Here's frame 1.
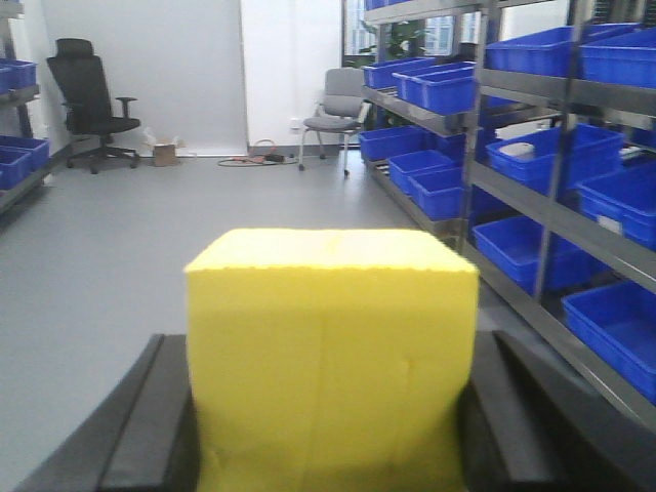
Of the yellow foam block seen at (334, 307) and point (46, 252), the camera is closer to the yellow foam block seen at (334, 307).
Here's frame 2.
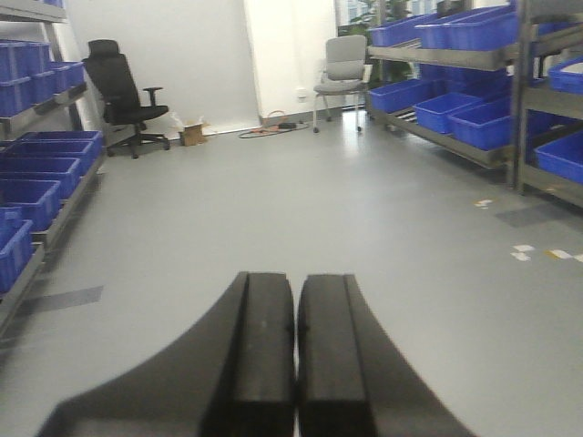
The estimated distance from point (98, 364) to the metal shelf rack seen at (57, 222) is 0.91 m.
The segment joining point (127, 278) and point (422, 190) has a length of 1.70 m.
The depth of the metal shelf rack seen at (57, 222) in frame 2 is 2.20 m.
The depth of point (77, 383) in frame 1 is 1.74 m.
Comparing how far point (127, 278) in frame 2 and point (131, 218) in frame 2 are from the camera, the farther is point (131, 218) in frame 2.
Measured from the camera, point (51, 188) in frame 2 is 2.22 m away.
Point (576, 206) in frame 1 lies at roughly 1.70 m from the camera.
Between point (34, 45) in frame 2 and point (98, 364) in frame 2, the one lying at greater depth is point (34, 45) in frame 2.
